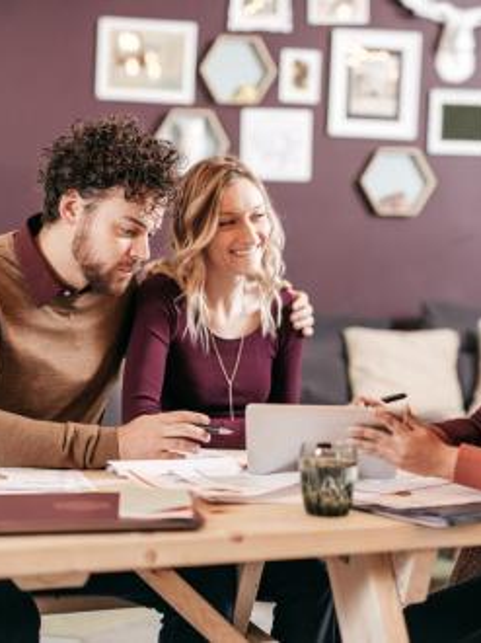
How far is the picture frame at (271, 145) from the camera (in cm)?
469.5
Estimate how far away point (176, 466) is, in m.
1.916
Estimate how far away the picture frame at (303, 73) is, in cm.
470.3
